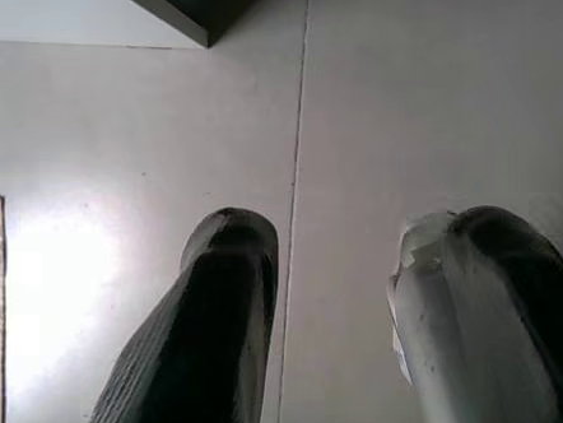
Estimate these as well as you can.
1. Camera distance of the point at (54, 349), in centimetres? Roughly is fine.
71 cm.
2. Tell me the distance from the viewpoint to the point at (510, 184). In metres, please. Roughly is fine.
0.54 m.
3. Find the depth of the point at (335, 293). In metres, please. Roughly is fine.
0.60 m.
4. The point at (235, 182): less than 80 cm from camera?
Yes.
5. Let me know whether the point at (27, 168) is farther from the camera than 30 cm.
Yes.
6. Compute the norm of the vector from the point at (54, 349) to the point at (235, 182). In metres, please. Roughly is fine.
0.34 m.
